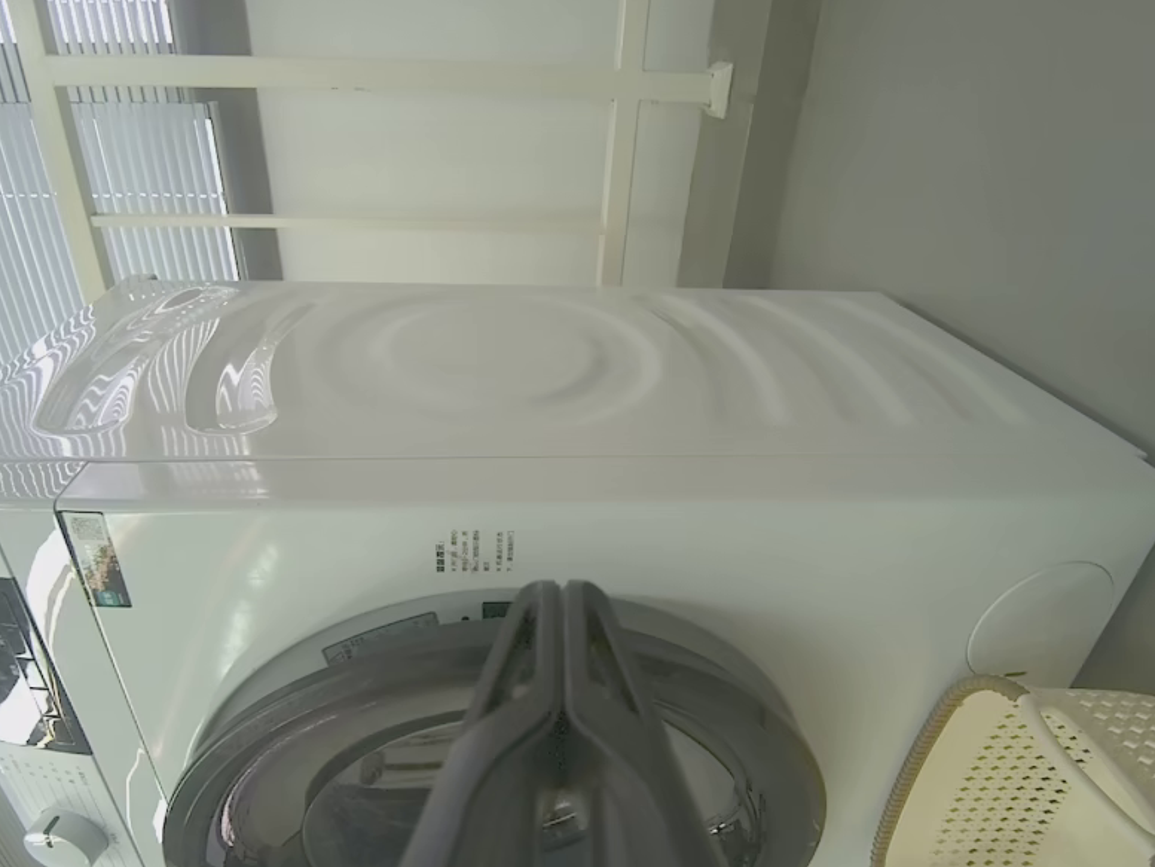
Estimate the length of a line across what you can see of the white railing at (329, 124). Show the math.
Actual size ≈ 99.6 cm
Edge pixels: (34, 124), (636, 124)
Apparent size = 636 - 34 = 602 px
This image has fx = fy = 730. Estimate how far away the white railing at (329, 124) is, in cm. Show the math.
Depth = focal length · actual size / apparent size = 730 · 99.6 / 602 = 120.8 cm
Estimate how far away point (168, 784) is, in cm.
56.1
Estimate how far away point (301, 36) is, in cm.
125.4
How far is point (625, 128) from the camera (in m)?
1.272
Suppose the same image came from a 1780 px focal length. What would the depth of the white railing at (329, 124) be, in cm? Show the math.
Depth = focal length · actual size / apparent size = 1780 · 99.6 / 602 = 294.5 cm
